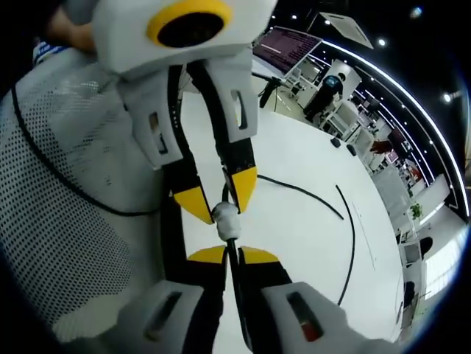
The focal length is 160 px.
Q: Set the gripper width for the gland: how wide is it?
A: 2 cm
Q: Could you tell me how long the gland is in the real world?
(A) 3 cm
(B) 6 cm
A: A
